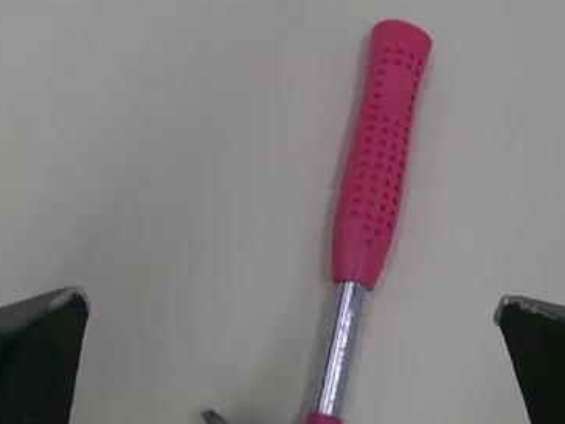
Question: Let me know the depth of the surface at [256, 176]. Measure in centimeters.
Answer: 21.0

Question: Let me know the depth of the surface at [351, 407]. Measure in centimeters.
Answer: 18.8

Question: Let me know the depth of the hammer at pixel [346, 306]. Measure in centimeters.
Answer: 19.4

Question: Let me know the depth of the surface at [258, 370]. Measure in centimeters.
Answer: 18.7

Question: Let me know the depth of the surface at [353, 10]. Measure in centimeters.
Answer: 23.9

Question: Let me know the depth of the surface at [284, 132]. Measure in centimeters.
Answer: 21.7

